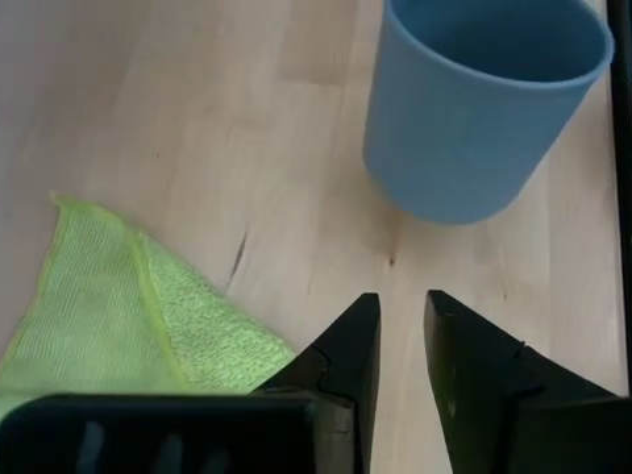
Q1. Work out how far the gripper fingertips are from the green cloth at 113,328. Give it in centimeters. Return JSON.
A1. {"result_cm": 17.8}

